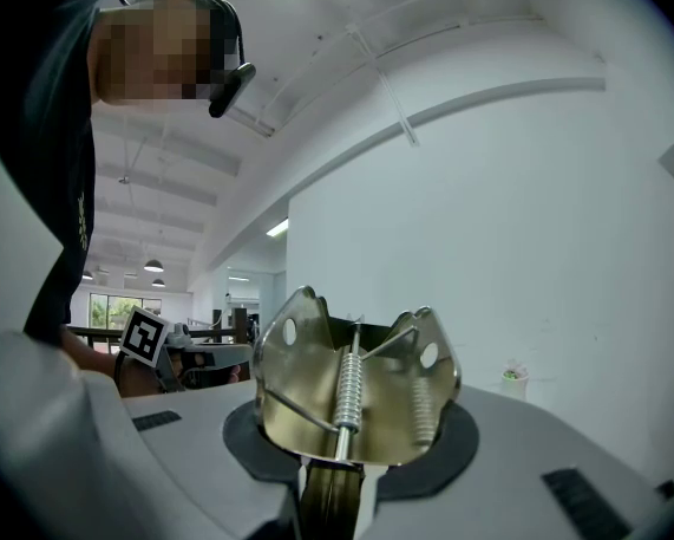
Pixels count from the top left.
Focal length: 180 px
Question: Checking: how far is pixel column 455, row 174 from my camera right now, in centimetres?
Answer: 61 cm

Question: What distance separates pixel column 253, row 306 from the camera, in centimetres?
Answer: 486 cm

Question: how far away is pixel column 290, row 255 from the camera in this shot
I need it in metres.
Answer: 1.30 m

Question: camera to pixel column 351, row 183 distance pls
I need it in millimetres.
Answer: 1001 mm

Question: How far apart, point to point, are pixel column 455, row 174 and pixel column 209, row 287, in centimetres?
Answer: 526 cm

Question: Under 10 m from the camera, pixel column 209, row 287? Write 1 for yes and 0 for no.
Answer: 1

